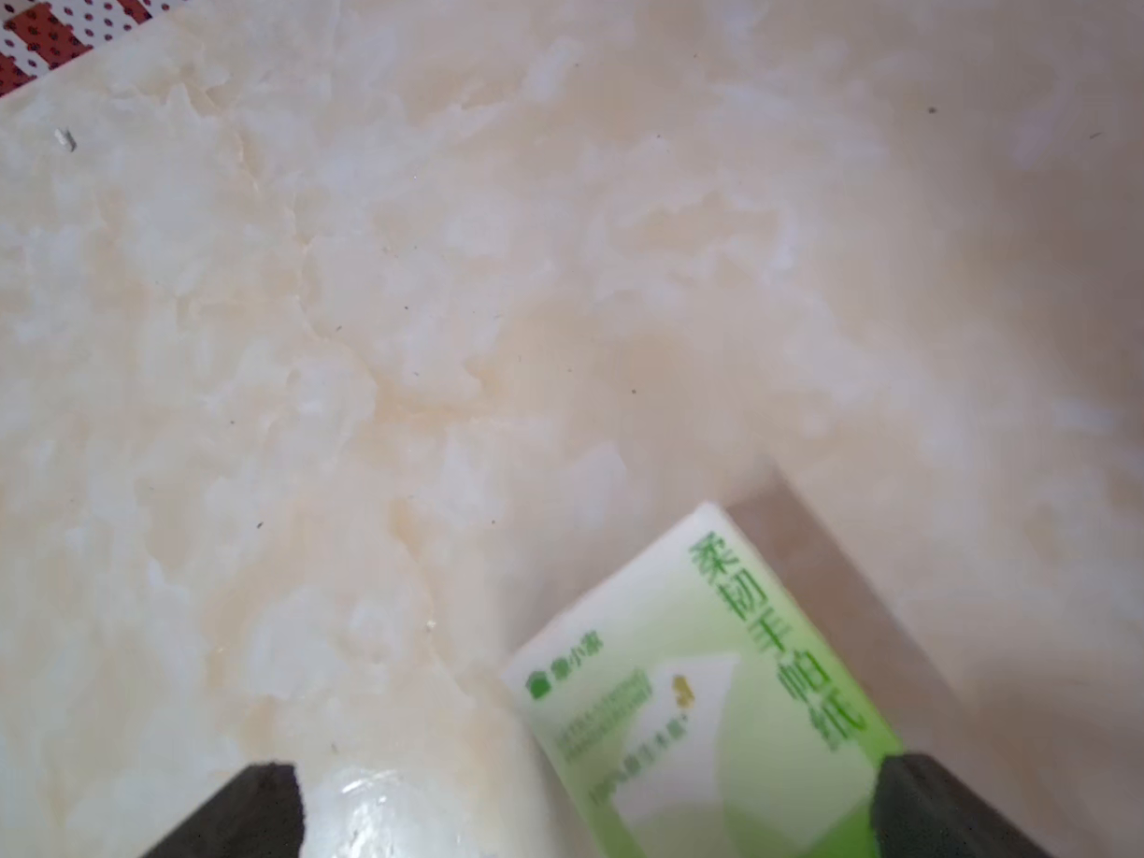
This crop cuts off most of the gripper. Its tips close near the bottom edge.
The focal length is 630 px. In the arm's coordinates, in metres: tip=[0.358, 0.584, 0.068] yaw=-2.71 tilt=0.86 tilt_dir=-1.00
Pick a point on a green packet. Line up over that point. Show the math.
Green packet: pixel (714, 736)
Spot straight below the gripper: (594, 803)
Offset right in the picture ~ 0.021 m
Offset up in the picture ~ 0.010 m
Picture right, in the arm's axes = (cos(yaw), sin(yaw)) = (cos(-2.71), sin(-2.71)) = (-0.908, -0.418)
Picture up, in the arm's axes = (-sin(yaw), cos(yaw)) = (0.418, -0.908)
Move = offset right * picture right + offset up * picture up = 0.021 * (-0.908, -0.418) + 0.010 * (0.418, -0.908) = (-0.015, -0.018) m
Goal = tip + move = (0.358, 0.584) + (-0.015, -0.018) = (0.343, 0.566) m
Distance to move = sqrt((-0.015)**2 + (-0.018)**2) = 0.023 m
Lined up already (within 0.02 m)? 0.023 >= 0.02, so no
